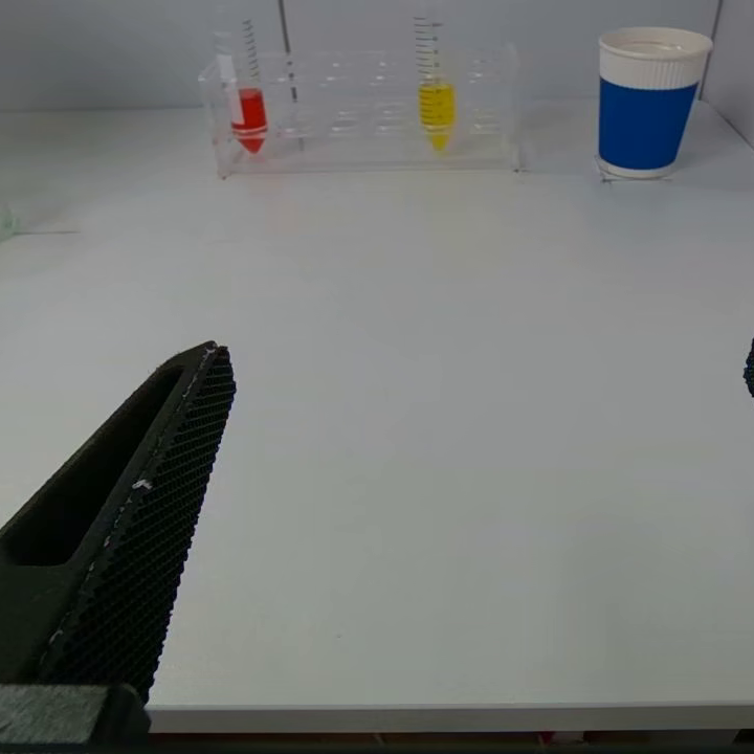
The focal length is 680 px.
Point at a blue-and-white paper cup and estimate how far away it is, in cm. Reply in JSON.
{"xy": [653, 59], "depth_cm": 45.0}
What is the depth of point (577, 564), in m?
0.251
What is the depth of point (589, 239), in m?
0.443
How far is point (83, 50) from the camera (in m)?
0.640
